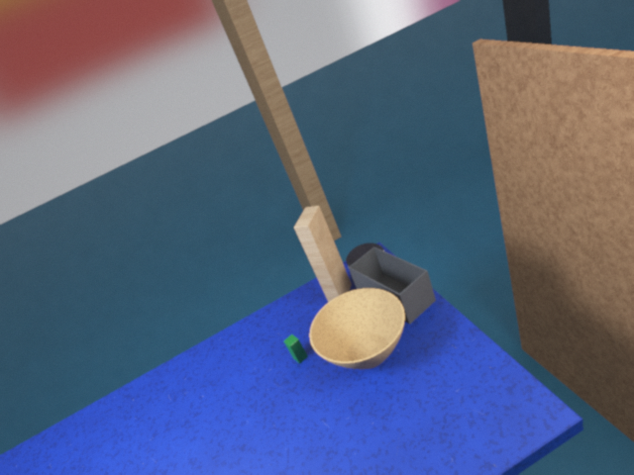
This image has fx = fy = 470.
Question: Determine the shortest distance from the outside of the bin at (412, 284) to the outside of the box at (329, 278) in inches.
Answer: 1 in

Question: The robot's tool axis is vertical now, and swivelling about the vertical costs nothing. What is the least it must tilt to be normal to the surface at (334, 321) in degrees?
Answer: 60°

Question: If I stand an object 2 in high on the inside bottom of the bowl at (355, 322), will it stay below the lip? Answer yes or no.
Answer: yes

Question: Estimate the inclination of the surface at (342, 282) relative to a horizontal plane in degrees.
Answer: 90°

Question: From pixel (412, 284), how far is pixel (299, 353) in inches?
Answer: 9 in

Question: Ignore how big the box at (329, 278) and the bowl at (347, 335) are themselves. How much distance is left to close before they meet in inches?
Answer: 2 in

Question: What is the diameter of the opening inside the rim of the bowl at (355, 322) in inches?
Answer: 6 in

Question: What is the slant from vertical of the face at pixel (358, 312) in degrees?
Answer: 32°

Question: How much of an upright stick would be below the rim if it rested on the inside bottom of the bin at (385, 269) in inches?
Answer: 3 in

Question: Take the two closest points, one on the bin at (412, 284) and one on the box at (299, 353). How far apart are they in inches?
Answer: 7 in

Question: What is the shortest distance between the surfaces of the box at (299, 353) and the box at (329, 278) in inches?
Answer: 5 in

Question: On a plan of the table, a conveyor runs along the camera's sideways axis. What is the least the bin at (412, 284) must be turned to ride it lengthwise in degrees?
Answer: 53°

